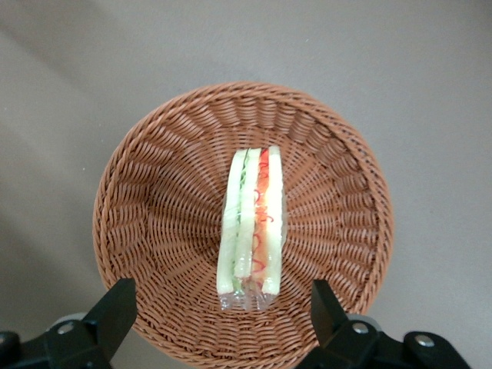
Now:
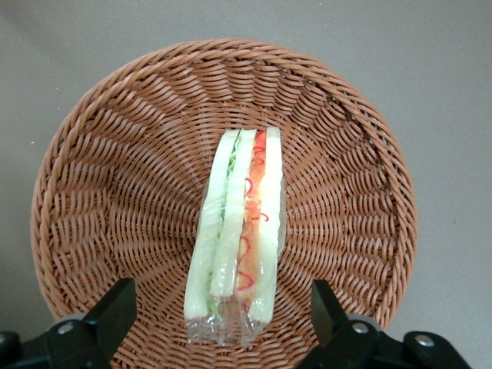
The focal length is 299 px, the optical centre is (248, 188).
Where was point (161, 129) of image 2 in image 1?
[184, 152]
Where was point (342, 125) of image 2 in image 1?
[329, 141]
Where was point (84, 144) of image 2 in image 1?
[129, 169]
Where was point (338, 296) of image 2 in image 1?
[336, 277]
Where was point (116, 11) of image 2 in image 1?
[143, 60]
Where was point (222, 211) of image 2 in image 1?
[238, 216]
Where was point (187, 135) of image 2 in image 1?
[205, 156]
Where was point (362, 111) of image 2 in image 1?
[343, 131]
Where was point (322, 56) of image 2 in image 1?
[311, 82]
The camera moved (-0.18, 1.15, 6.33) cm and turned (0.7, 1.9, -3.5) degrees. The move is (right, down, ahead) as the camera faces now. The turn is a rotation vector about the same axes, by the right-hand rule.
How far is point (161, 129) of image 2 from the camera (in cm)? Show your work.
Match in image 1: (184, 152)
Lens distortion: small
Without the rotation = (184, 152) rotated by (-0.7, -1.9, 3.5) degrees = (176, 151)
Disparity in y = 151 - 129 = 22 px
Pixels from centre = 151 - 188 = -37 px
Depth = (focal length * move down - pixels from centre * move ahead) / disparity = (299 * 1.15 - (-37) * 6.33) / 22 = (343.85 - (-234.21)) / 22 = 578.06 / 22 = 26.3 cm
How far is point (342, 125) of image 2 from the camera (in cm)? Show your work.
Match in image 1: (329, 141)
Lens distortion: small
Without the rotation = (329, 141) rotated by (-0.7, -1.9, 3.5) degrees = (321, 150)
Disparity in y = 150 - 125 = 25 px
Pixels from centre = 150 - 188 = -38 px
Depth = (focal length * move down - pixels from centre * move ahead) / disparity = (299 * 1.15 - (-38) * 6.33) / 25 = (343.85 - (-240.54)) / 25 = 584.39 / 25 = 23.4 cm
